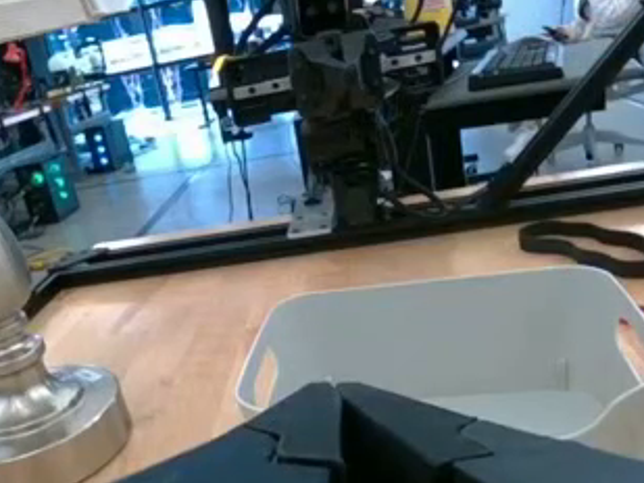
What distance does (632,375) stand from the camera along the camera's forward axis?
34.3 cm

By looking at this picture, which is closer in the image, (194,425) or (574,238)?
(194,425)

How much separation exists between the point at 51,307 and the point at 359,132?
1.271ft

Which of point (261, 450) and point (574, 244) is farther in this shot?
point (574, 244)

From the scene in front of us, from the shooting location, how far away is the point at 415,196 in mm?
811

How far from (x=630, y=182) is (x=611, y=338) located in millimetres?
456

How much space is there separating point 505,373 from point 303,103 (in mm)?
281

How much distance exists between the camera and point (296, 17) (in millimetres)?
608

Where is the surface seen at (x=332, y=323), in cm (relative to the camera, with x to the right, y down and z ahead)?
(0.6, 5.2, 42.3)

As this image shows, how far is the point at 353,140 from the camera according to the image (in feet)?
2.356

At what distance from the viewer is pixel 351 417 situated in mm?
90

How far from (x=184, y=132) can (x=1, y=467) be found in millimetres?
4614

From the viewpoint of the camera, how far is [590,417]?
38.9cm

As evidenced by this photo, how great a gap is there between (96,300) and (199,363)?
0.241 m

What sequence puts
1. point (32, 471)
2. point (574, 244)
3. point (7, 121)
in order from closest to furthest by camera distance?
point (32, 471)
point (574, 244)
point (7, 121)

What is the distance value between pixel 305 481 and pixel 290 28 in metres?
0.601

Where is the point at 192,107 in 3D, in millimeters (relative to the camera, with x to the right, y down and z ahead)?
(-926, -950, 4808)

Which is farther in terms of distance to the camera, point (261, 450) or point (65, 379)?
point (65, 379)

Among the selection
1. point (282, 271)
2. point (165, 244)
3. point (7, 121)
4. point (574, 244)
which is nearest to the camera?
point (574, 244)

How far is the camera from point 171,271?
0.774m

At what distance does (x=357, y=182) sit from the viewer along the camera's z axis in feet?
2.460

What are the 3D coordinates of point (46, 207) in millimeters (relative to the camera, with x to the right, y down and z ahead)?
(-1804, -227, 4304)

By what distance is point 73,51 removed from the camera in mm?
4517
